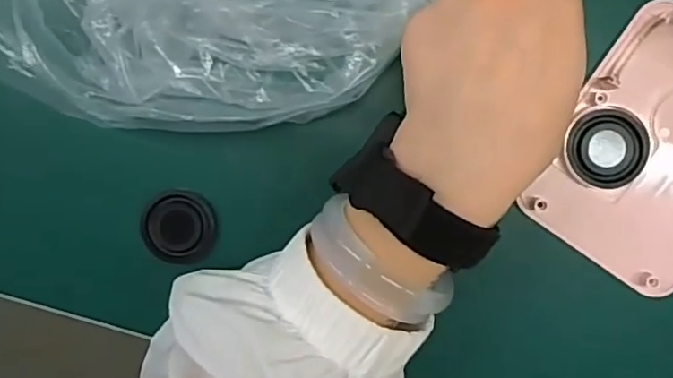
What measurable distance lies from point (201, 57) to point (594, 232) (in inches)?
8.27

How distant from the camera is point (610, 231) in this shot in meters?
0.308

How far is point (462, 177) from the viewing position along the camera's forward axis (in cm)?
22.9

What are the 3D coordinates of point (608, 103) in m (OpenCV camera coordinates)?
(0.133, -0.042, 0.294)

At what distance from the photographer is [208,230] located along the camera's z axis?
0.326m

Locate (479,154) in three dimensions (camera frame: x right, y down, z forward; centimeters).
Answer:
(5.5, -1.3, 23.1)

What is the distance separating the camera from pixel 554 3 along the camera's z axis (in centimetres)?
24.2

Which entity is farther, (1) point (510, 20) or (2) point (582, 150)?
(2) point (582, 150)

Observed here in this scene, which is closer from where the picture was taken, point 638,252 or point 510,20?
point 510,20

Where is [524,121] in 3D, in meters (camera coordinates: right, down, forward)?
(0.073, -0.026, 0.235)

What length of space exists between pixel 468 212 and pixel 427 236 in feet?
0.059

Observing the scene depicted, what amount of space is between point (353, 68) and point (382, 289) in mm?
101

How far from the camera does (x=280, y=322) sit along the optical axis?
252mm

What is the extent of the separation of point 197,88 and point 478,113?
122 mm

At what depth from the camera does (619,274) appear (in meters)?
0.306

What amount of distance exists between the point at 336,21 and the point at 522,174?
0.102 m

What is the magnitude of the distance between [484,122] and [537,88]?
26mm

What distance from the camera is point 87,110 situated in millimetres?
284

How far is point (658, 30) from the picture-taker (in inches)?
11.45

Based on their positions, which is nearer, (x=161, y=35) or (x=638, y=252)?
(x=161, y=35)

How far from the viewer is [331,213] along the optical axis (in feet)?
0.841
